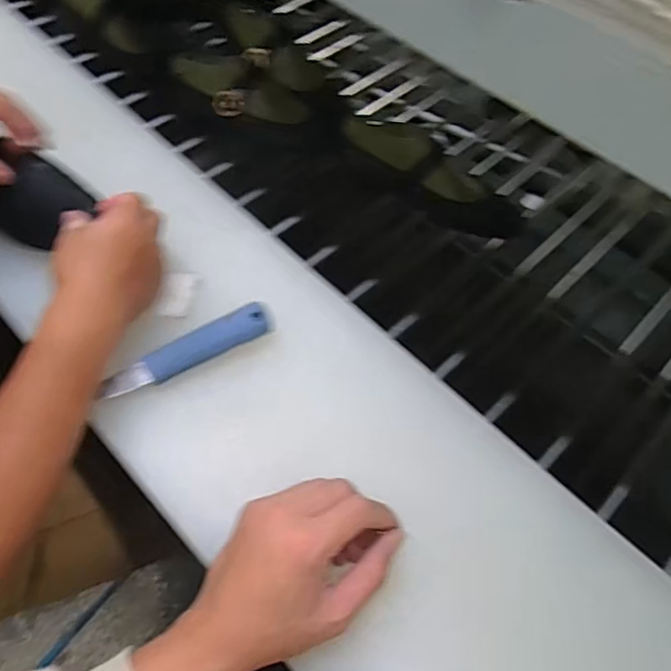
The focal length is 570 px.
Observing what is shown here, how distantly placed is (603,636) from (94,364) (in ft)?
1.403

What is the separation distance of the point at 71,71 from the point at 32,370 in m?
0.530

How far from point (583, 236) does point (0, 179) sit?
80.2 centimetres

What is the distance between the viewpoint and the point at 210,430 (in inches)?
18.91

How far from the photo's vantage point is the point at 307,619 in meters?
0.352

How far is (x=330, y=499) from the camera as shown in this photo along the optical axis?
0.379m

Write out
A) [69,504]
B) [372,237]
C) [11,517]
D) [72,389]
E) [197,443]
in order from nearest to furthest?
[11,517], [72,389], [197,443], [69,504], [372,237]

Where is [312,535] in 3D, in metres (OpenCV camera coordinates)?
(-0.014, 0.123, 0.349)

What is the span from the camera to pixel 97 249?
1.480ft

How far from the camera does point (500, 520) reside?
468 mm

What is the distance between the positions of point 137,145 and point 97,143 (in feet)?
0.148

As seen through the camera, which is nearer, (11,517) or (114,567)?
(11,517)

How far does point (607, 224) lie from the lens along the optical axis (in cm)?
91.1

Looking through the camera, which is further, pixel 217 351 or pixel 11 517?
pixel 217 351

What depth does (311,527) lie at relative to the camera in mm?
355

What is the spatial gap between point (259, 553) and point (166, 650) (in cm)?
8.3

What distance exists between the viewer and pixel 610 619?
0.411 m

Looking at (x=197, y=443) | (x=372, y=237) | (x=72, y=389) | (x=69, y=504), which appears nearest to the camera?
(x=72, y=389)

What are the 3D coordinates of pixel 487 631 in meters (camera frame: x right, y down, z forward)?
(0.121, 0.235, 0.451)

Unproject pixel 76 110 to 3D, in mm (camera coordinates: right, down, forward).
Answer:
(-311, -271, 682)

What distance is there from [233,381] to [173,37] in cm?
65.2

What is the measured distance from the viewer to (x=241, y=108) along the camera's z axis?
0.705 meters

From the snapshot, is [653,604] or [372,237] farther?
[372,237]
